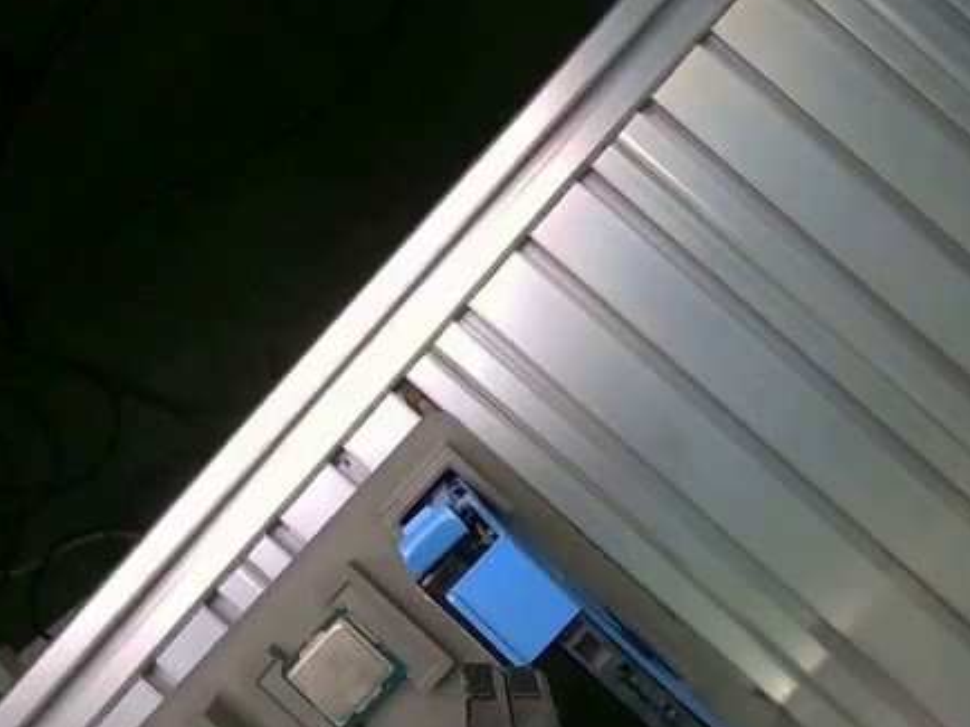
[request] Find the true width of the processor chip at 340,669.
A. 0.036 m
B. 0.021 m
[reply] A
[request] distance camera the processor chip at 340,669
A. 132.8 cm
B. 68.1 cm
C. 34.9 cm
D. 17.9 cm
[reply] C
